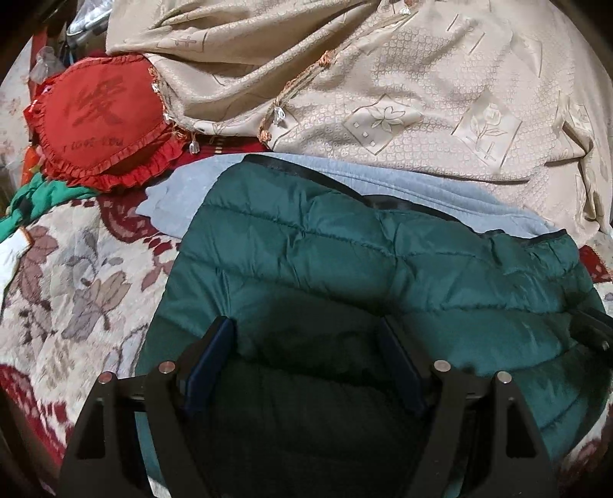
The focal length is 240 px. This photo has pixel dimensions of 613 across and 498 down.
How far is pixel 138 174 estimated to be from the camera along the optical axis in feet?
1.129

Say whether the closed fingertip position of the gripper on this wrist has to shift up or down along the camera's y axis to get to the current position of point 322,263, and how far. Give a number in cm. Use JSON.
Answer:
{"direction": "up", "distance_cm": 3.1}

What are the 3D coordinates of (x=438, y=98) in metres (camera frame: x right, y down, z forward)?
(0.250, -0.302, 0.322)

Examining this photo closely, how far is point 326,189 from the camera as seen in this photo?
166mm

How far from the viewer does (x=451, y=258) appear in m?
0.131

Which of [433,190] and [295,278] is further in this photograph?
[433,190]

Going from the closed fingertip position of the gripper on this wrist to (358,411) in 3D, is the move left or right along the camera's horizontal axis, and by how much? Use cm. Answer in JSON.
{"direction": "right", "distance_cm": 2.1}

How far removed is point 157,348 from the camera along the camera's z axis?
9.4 cm

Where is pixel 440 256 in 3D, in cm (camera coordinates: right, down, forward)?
(8.6, 0.0, 13.3)

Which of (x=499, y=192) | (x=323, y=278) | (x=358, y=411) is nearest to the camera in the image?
(x=358, y=411)

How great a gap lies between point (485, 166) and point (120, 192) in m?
0.664

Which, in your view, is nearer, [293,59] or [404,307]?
[404,307]

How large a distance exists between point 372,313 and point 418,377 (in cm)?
4.8

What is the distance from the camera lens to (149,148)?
13.17 inches

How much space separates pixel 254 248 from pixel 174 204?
0.256m

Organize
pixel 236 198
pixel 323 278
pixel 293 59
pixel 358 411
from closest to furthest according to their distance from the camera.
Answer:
pixel 358 411 < pixel 323 278 < pixel 236 198 < pixel 293 59

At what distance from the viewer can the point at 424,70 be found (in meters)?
0.292

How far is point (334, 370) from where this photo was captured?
0.094m

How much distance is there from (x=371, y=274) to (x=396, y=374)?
5.7cm

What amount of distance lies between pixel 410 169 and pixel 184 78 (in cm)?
43.6

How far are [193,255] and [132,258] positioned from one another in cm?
23.5

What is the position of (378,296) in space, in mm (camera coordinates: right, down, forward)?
(37, 20, 118)

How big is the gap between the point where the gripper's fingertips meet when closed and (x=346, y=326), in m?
0.031

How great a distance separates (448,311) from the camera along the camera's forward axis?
109mm

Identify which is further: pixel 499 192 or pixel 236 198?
pixel 499 192

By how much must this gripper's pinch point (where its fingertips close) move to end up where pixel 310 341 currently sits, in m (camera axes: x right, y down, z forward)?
(0.002, 0.003, -0.030)

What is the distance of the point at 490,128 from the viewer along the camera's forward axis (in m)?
0.315
